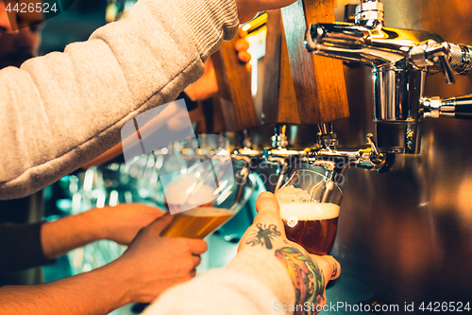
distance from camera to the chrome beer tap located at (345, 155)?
~0.491 m
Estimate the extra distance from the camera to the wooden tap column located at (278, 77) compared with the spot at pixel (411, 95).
~0.260 m
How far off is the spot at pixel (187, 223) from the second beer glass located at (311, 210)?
~0.310 m
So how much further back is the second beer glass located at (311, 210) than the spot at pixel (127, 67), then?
~0.056 m
